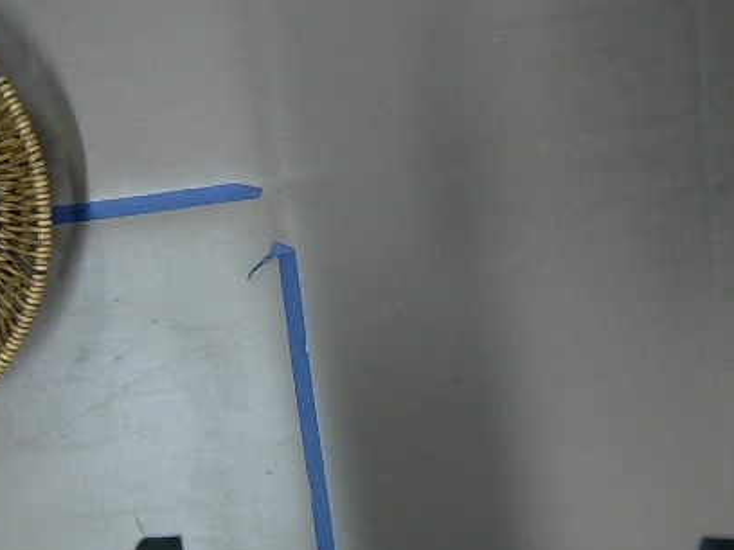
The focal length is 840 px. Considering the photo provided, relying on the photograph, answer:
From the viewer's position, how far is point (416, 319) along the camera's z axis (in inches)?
18.35

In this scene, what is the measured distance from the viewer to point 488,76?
0.45 metres

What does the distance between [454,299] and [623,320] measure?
0.10 meters

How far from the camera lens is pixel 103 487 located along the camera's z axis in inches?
18.50

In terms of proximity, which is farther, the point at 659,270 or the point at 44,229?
the point at 659,270

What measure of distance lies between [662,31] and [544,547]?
0.30 m

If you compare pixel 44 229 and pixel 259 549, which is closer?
pixel 44 229

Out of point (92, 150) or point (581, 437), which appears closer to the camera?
point (92, 150)

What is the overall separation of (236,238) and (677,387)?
0.26m

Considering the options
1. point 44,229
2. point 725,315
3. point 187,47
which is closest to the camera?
point 44,229

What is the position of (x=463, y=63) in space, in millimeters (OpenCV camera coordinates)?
(51, -112, 449)

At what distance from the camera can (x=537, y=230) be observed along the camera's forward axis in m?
0.46

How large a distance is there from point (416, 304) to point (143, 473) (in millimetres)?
180

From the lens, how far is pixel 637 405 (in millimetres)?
478

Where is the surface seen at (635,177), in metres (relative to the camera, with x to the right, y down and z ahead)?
(0.147, -0.054, 0.461)

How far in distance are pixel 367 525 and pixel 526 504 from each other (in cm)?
9.2

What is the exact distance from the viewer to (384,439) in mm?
474

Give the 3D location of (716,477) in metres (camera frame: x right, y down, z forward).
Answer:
(0.203, 0.118, 0.487)

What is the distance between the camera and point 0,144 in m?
0.43

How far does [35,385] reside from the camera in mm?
461

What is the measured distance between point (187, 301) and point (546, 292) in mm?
197

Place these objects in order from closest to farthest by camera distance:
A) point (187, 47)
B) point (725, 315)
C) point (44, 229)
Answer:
point (44, 229)
point (187, 47)
point (725, 315)

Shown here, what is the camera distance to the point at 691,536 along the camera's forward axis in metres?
0.49
